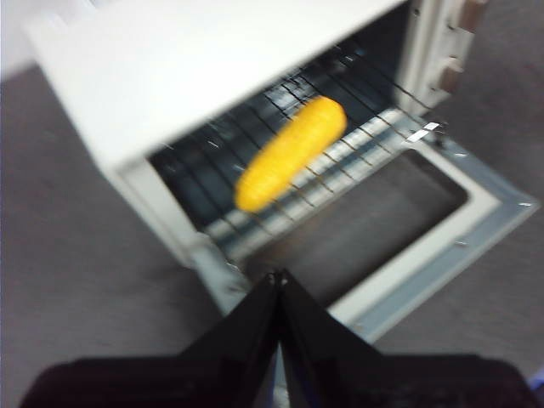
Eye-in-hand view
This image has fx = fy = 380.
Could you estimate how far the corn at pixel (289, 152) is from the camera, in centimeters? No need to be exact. approx. 34 centimeters
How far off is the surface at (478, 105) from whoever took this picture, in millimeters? approx. 479 millimeters
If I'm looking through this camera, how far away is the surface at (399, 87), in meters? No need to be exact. approx. 0.38 meters
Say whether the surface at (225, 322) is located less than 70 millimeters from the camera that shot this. no
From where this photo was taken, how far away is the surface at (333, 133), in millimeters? approx. 357 millimeters
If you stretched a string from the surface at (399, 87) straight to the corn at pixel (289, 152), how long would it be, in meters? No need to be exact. approx. 0.13 meters
